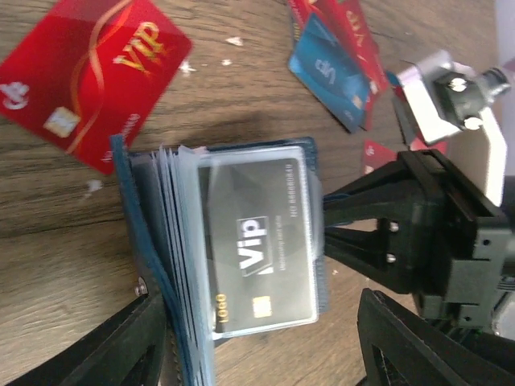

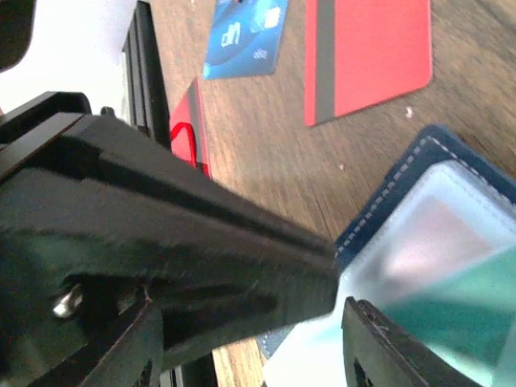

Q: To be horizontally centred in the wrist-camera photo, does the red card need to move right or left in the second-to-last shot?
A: Right
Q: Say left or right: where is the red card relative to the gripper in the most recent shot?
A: Right
